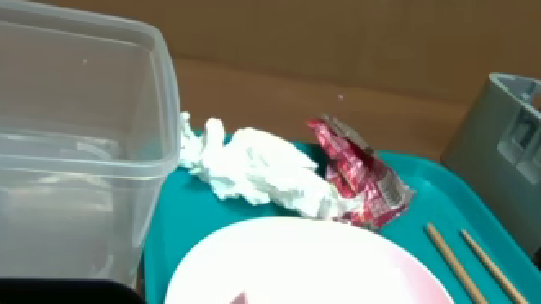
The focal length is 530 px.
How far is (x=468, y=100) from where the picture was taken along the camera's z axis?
2.426 feet

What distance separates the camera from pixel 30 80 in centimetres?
37.7

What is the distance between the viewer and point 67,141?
40.1 centimetres

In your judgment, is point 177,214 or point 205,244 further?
point 177,214

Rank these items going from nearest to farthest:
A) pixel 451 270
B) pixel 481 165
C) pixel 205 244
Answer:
pixel 205 244 → pixel 451 270 → pixel 481 165

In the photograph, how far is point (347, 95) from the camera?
0.656m

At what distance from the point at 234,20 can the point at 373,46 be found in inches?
7.05

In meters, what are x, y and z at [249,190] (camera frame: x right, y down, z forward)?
(-0.016, 0.029, 0.399)

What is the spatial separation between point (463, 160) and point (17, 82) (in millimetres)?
412

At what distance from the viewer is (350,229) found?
335 mm

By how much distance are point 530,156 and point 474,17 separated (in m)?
0.268

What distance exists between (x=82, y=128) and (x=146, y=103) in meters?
0.087

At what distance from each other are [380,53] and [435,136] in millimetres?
128

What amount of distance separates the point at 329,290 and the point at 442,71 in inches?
17.89

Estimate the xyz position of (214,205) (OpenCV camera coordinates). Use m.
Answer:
(-0.041, 0.039, 0.394)

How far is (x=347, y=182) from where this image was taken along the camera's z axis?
42.3 cm

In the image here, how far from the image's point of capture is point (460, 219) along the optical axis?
0.470 meters

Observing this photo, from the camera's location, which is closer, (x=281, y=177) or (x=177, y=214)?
(x=177, y=214)

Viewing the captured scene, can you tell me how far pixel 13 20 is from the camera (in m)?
0.355

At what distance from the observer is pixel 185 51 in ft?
2.000

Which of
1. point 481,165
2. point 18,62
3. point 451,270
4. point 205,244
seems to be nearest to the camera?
point 205,244

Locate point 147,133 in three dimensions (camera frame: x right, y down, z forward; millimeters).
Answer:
(-73, -11, 318)

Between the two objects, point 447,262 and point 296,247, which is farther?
point 447,262
